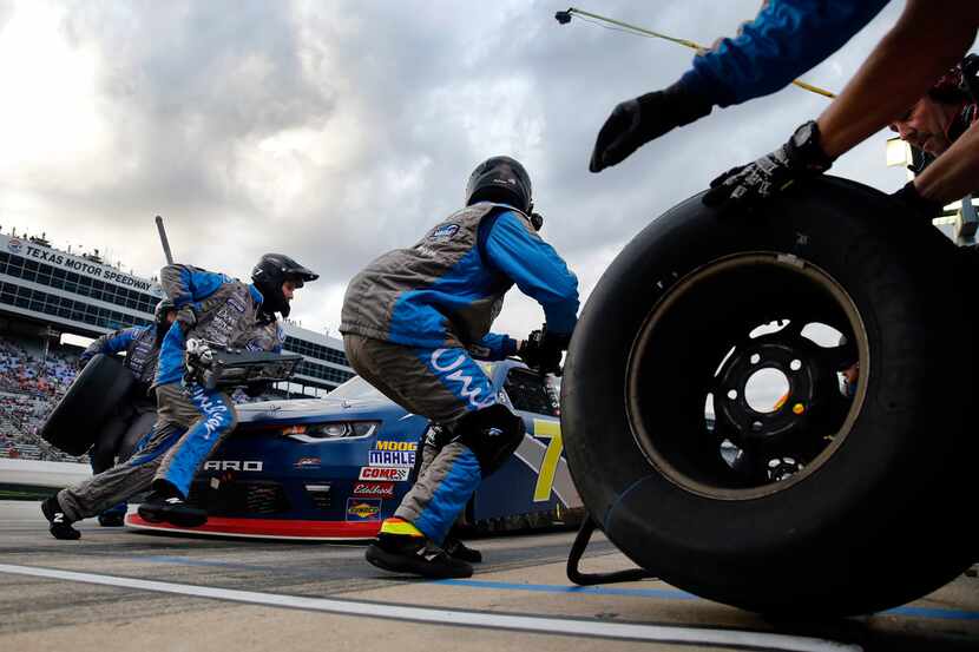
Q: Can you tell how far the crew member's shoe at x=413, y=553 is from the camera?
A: Looks like 2.31 metres.
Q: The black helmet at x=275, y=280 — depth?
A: Approximately 4.36 metres.
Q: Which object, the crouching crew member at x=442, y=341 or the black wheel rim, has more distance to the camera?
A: My answer is the crouching crew member.
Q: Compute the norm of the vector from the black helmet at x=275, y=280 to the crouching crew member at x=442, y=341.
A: ~2.02 metres
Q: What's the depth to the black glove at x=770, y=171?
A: I'd say 1.66 metres.
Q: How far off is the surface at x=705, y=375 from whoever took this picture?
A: Approximately 1.84 metres.
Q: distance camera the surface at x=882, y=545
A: 1.44 metres, roughly.
